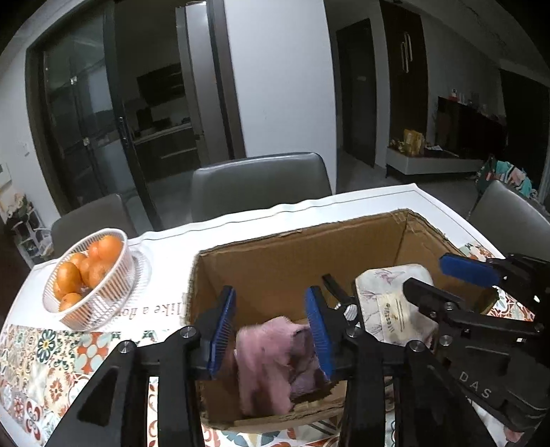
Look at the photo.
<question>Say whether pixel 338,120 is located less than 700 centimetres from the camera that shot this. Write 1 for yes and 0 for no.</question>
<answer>1</answer>
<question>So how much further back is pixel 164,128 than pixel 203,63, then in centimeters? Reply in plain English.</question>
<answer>Around 183.1 centimetres deeper.</answer>
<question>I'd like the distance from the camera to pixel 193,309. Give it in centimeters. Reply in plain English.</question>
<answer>The depth is 13.8 centimetres.</answer>
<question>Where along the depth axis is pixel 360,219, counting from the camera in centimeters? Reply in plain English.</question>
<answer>It's about 20.6 centimetres away.</answer>
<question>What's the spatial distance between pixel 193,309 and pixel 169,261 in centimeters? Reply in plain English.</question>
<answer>Roughly 31.2 centimetres in a straight line.</answer>
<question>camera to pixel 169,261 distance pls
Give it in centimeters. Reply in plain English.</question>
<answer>40.6 centimetres from the camera.</answer>
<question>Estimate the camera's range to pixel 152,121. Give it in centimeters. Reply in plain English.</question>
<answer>Somewhere near 276.0 centimetres.</answer>
